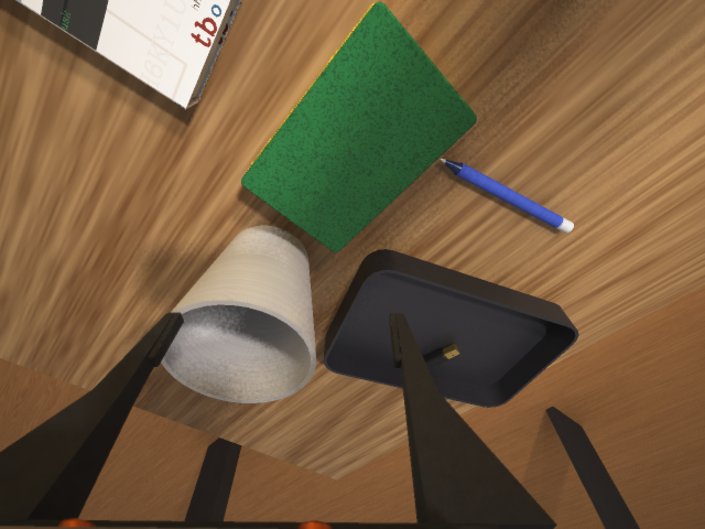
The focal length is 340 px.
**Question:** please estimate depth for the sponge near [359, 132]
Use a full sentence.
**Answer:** The distance from the camera to the sponge near [359, 132] comes out to 174 millimeters.

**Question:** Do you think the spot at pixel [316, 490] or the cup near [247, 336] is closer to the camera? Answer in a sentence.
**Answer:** Of the cup near [247, 336] and the spot at pixel [316, 490], the one nearer the lens is the cup near [247, 336].

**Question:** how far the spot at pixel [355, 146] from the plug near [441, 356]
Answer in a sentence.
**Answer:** The plug near [441, 356] lies at a distance from the spot at pixel [355, 146] of about 207 millimeters.

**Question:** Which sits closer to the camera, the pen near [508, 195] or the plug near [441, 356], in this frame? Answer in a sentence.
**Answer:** Of the pen near [508, 195] and the plug near [441, 356], the camera is closer to the pen.

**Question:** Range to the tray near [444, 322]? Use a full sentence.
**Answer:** The distance from the camera to the tray near [444, 322] comes out to 295 millimeters.

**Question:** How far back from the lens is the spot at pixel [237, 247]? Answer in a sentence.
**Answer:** The spot at pixel [237, 247] lies at roughly 212 millimeters from the camera.

